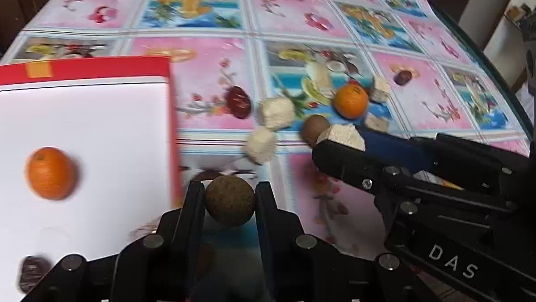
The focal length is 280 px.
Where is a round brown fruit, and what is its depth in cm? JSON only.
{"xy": [230, 200], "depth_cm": 11.4}
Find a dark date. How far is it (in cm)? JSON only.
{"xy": [32, 272], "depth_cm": 10.6}
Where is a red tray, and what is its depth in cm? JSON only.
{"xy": [53, 71], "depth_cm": 20.6}
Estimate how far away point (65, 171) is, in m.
0.15
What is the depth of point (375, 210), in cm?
17.8
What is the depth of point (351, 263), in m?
0.07
